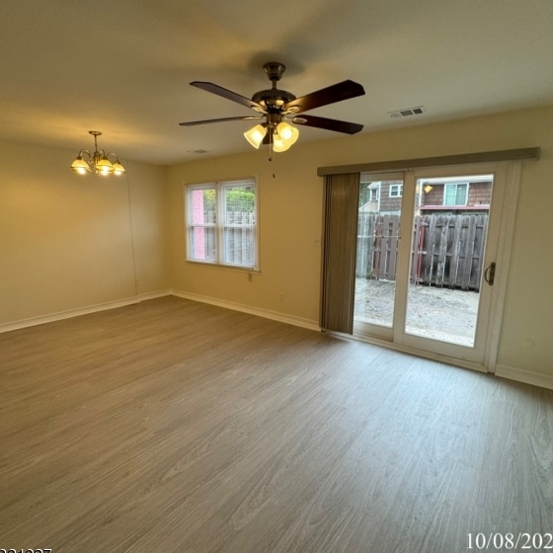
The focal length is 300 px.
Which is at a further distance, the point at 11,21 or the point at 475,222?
the point at 475,222

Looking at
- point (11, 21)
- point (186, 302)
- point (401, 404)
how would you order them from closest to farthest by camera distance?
point (11, 21) → point (401, 404) → point (186, 302)

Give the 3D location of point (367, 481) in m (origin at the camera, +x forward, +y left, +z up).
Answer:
(1.85, -0.55, -1.24)

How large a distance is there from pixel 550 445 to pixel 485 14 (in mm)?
2723

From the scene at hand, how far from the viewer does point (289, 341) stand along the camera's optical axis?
3.93 meters

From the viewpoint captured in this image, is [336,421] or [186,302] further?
[186,302]

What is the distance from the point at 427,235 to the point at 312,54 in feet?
7.66

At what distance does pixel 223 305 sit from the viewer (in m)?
5.44

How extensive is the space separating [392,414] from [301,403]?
742mm

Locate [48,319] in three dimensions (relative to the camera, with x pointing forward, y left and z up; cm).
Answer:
(465, 345, -65)

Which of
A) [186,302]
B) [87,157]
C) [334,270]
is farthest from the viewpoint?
[186,302]

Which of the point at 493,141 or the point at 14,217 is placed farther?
the point at 14,217

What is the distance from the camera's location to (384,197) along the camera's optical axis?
11.8 ft

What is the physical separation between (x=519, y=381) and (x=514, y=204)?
1.72 meters

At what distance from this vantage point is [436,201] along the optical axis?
3.27 meters

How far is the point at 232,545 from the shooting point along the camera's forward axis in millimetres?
1498

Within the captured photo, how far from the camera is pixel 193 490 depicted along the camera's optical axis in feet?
5.90

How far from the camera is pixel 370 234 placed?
377cm

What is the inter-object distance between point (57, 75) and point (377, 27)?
217 cm

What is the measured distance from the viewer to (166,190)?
5983 mm

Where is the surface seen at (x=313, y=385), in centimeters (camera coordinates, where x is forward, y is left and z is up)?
(289, -35, -103)

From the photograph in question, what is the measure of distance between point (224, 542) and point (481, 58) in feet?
10.2

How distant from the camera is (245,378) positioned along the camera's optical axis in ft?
9.88
